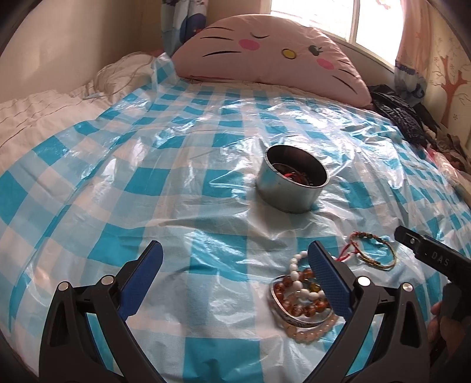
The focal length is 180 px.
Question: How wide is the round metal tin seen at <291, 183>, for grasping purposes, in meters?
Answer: 0.086

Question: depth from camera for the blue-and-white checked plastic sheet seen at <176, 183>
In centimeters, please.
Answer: 23.8

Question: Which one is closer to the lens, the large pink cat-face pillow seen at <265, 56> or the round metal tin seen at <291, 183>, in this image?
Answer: round metal tin

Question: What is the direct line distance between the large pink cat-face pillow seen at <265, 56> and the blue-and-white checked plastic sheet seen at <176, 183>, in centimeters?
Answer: 80.0

